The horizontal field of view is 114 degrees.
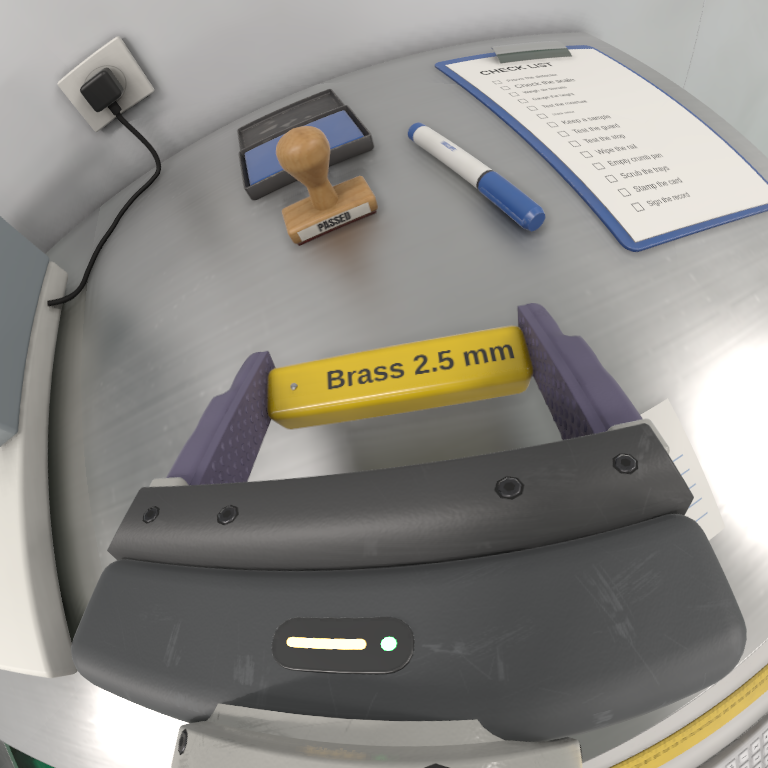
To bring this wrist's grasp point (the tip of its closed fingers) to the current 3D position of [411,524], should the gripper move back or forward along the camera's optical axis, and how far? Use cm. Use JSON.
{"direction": "back", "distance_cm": 9.6}

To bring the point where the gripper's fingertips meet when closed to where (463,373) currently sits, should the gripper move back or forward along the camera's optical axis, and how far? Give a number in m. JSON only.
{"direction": "back", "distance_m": 0.022}

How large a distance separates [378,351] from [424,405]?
26 millimetres

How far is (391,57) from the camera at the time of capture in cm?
34.7

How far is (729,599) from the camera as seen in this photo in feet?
0.099

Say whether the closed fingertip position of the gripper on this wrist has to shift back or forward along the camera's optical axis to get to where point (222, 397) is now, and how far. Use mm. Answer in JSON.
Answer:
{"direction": "back", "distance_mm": 24}

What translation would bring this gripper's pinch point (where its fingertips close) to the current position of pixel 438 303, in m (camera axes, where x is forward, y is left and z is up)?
(0.057, -0.027, 0.030)

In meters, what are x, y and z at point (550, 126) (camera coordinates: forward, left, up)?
(0.246, -0.136, 0.211)

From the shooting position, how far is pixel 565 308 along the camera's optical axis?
0.192 m

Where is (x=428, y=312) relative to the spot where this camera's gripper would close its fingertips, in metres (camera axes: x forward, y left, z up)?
(0.056, -0.021, 0.025)

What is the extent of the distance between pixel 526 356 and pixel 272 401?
9.4 cm

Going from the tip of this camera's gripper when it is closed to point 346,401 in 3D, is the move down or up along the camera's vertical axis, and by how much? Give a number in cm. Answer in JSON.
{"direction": "down", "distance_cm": 2.0}

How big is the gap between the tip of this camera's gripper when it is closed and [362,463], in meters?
0.064

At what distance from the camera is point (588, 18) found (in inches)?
12.36

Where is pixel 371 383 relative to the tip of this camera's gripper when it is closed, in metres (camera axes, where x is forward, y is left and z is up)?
(-0.017, 0.008, -0.014)

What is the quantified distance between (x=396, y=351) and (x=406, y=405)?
20mm

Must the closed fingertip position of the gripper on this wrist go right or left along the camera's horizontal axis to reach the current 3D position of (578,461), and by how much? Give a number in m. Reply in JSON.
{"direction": "right", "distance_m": 0.029}

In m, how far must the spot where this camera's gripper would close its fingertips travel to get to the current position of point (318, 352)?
0.073

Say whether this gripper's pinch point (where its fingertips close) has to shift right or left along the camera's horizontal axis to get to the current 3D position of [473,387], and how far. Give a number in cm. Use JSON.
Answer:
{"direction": "right", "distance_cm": 2.7}

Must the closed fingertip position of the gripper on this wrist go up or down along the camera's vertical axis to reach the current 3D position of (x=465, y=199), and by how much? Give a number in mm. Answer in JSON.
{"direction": "up", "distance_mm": 110}
